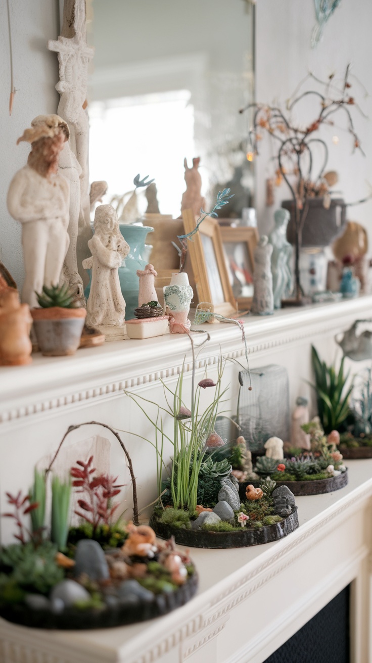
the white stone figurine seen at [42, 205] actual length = 24 centimetres
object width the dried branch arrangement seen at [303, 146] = 23 centimetres
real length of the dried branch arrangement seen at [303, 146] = 45 centimetres
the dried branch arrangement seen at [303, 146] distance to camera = 204 centimetres
